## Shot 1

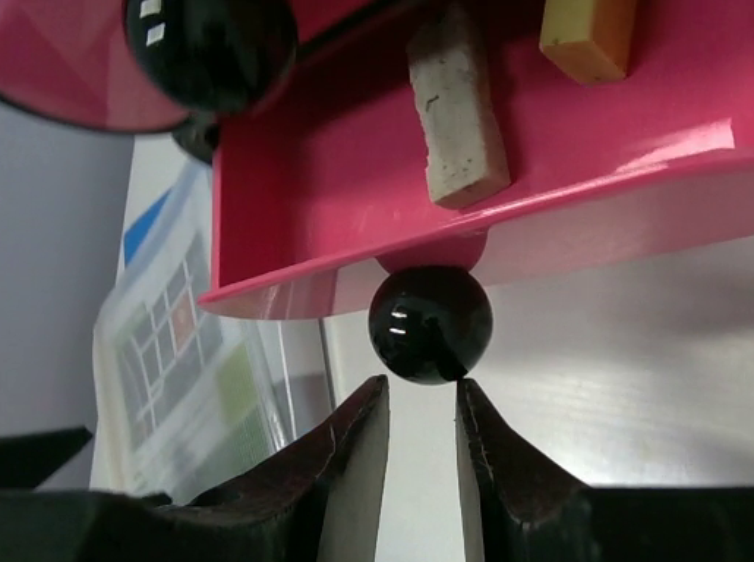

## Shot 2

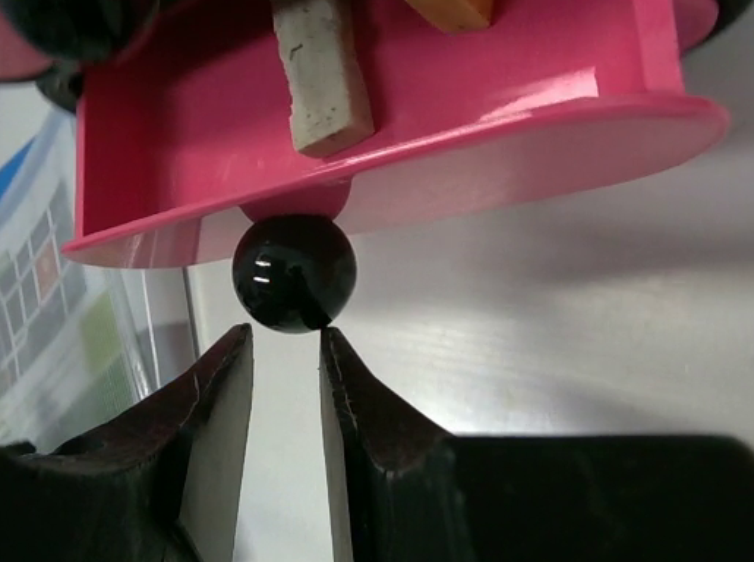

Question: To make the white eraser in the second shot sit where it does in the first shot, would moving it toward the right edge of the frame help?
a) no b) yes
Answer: b

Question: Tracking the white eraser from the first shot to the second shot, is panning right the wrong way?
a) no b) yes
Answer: b

